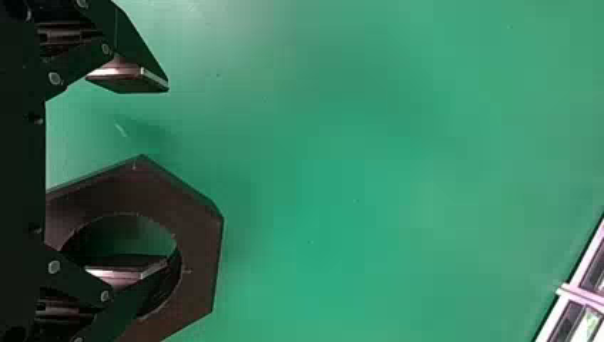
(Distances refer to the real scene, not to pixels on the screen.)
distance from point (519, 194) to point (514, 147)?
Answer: 5.1cm.
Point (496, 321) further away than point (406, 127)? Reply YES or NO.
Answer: YES.
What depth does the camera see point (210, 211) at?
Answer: 15.9cm.
